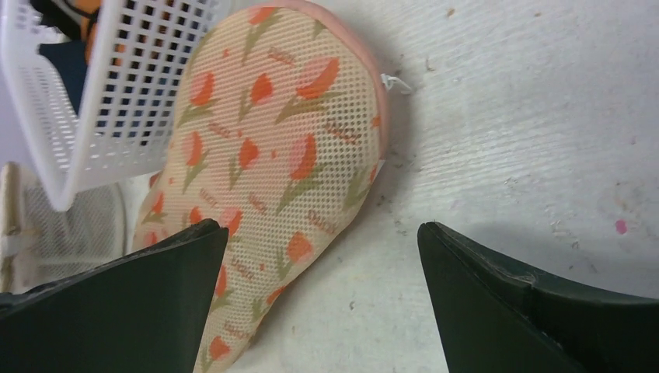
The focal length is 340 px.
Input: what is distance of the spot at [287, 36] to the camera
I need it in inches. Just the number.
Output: 7.9
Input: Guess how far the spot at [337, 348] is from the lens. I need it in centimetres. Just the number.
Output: 23.1
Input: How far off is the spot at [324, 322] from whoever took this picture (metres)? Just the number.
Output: 0.238
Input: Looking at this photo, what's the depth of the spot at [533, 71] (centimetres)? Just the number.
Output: 15.8
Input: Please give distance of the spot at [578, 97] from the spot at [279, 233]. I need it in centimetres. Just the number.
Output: 16.8
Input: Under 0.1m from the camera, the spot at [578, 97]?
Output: No.
